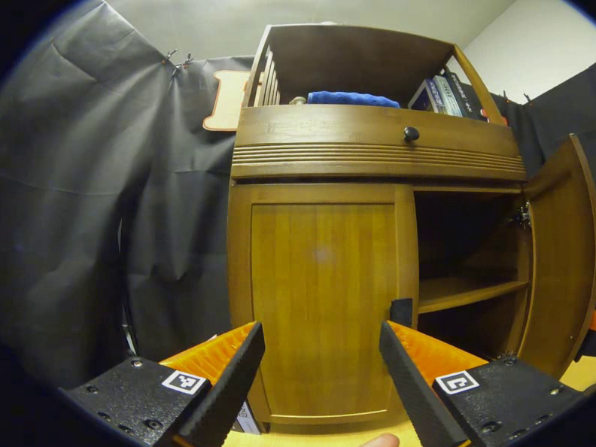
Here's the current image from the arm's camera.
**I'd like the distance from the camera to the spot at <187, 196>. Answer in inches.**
26.9 in.

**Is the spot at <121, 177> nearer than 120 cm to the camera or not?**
Yes.

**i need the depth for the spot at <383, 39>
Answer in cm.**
44.1 cm.

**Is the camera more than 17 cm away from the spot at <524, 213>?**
Yes.

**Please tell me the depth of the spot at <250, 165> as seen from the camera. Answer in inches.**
12.9 in.

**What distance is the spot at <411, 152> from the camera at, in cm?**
31.7 cm.

